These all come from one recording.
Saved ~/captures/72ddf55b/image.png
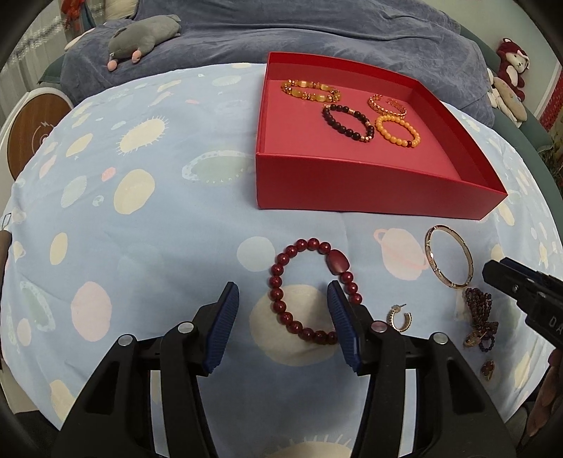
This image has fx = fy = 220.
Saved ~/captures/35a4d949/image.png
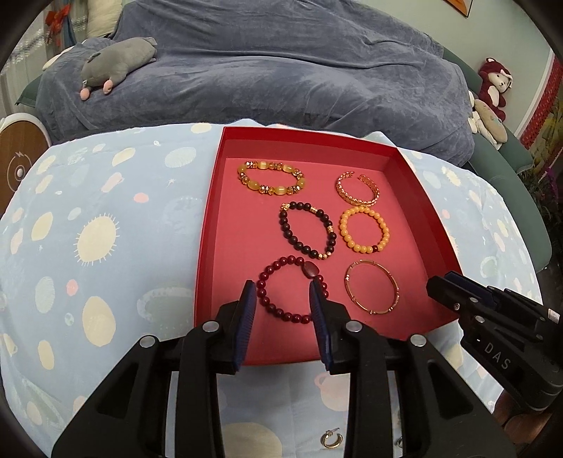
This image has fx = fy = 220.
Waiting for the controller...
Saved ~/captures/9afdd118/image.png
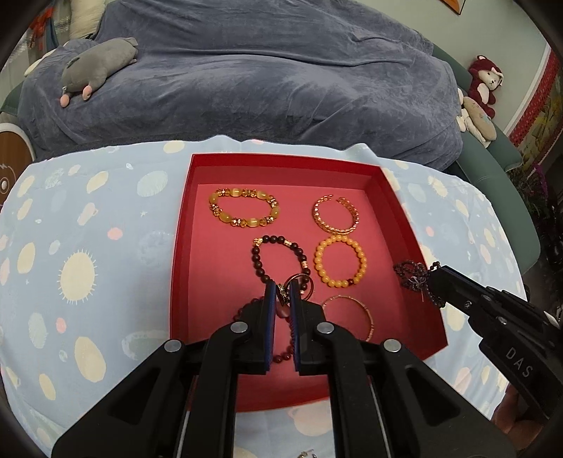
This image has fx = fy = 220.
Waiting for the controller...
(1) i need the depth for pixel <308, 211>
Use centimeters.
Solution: The depth is 26 cm.
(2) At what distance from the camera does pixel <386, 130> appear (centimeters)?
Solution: It's roughly 75 cm from the lens.
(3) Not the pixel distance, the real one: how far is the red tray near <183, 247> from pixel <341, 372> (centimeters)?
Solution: Close to 17 cm.
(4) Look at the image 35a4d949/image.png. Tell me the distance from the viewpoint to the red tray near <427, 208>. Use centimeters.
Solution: Its depth is about 22 cm.
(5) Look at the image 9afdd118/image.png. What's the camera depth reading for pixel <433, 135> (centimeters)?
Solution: It's about 78 cm away.
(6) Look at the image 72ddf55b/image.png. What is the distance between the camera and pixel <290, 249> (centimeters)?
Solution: Estimated at 13 cm.
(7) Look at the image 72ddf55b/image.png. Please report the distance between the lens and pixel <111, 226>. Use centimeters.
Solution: The depth is 14 cm.
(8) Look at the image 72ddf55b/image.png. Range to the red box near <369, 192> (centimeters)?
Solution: About 13 cm from the camera.
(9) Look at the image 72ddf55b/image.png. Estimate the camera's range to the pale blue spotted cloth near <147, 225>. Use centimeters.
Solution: Estimated at 14 cm.
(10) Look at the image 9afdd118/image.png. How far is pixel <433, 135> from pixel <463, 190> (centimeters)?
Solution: roughly 57 cm
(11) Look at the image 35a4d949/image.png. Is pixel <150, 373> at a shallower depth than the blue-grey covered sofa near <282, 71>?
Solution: yep
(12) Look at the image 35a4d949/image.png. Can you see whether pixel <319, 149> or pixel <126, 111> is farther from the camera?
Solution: That would be pixel <126, 111>.
